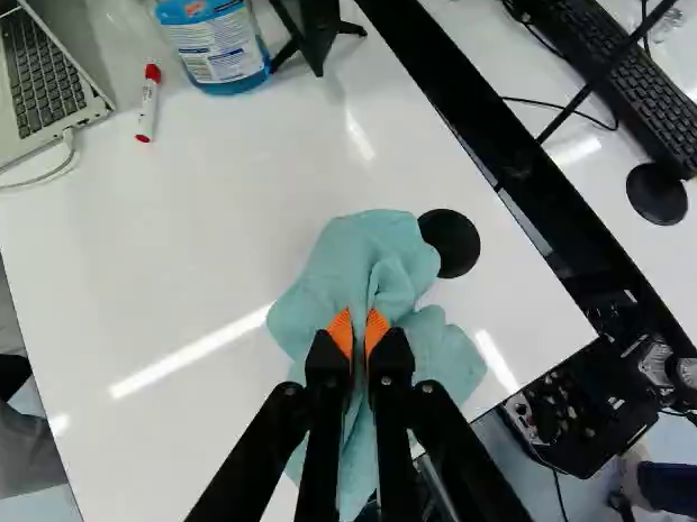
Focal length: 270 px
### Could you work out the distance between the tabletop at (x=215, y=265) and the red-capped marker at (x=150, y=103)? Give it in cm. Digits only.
24.8

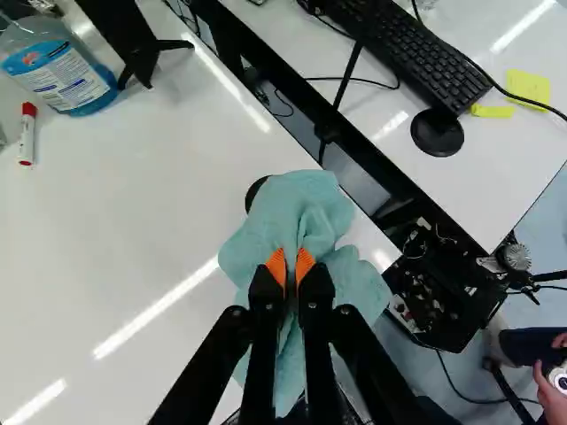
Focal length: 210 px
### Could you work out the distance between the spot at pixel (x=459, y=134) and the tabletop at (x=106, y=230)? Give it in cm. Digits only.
58.7

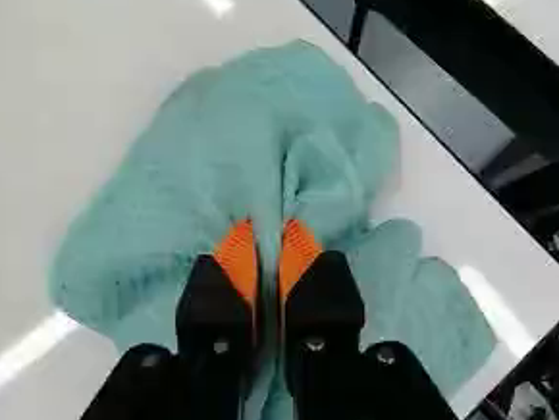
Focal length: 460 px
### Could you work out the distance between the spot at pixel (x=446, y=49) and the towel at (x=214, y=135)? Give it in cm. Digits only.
19.9

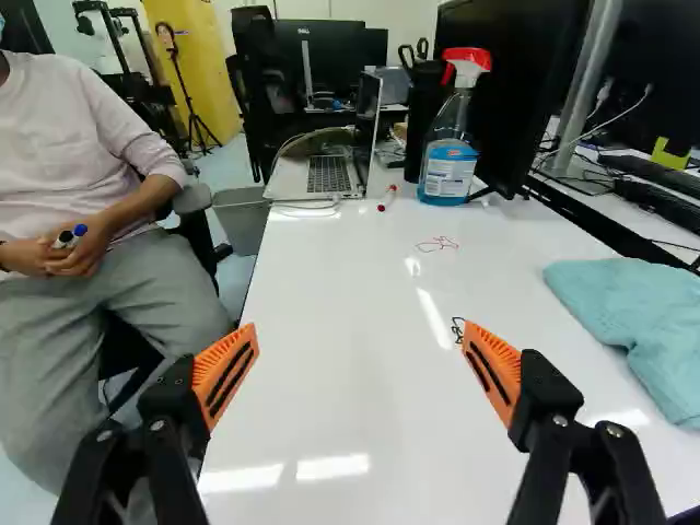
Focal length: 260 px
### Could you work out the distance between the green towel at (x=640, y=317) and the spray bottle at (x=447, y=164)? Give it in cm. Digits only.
37.8

